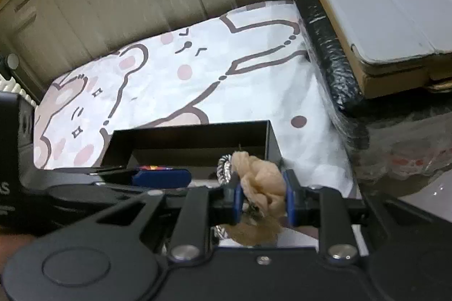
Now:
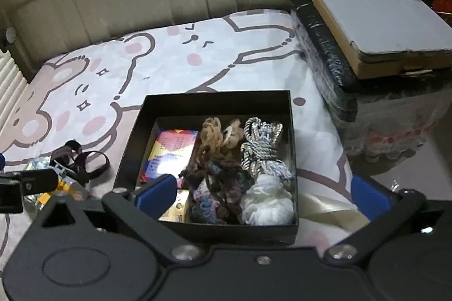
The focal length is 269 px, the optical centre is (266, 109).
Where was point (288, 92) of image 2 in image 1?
[267, 123]
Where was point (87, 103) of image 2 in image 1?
[80, 130]
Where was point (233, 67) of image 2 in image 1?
[224, 79]
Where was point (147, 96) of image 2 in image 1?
[116, 131]
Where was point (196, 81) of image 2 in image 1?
[183, 100]
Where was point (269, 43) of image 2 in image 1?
[269, 43]
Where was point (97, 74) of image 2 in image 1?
[92, 95]
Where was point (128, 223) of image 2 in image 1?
on the gripper
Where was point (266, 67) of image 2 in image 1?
[263, 76]
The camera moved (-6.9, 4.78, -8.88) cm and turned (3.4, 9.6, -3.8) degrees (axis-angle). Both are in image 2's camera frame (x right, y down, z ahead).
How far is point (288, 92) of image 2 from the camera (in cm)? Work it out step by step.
Match in image 1: (267, 123)
Lens distortion: small
With the camera's turn undone = (267, 123) rotated by (-3.4, -9.6, 3.8) degrees = (220, 138)
Shift in x = 220 - 288 = -68 px
Pixels from centre = 220 - 266 = -46 px
Depth = (focal length × move right - pixels from centre × move ahead) / shift = (269 × (-6.9) - (-46) × (-8.88)) / (-68) = (-1856.1 - 408.48) / (-68) = -2264.58 / (-68) = 33.3 cm
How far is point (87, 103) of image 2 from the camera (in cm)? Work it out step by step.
Match in image 1: (80, 130)
Lens distortion: too large to triangulate
Estimated depth ≈ 44.2 cm
